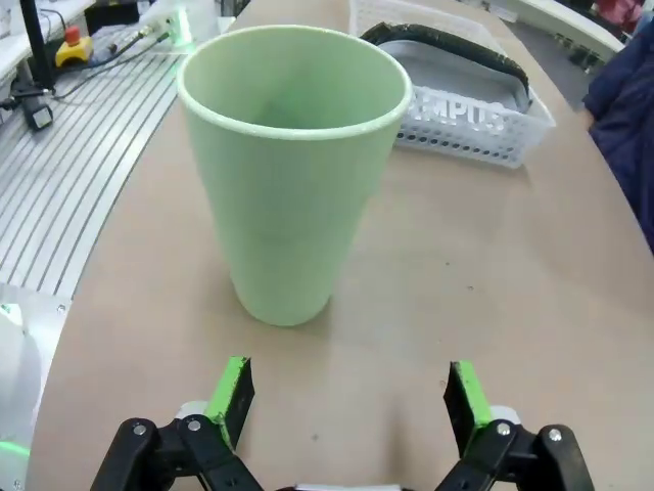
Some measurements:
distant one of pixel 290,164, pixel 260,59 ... pixel 260,59
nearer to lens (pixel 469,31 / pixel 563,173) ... pixel 563,173
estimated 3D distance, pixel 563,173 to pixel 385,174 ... 9.8 inches
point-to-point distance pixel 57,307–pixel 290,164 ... 15.0 inches
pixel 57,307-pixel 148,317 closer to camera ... pixel 148,317
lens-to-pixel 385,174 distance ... 13.0 inches
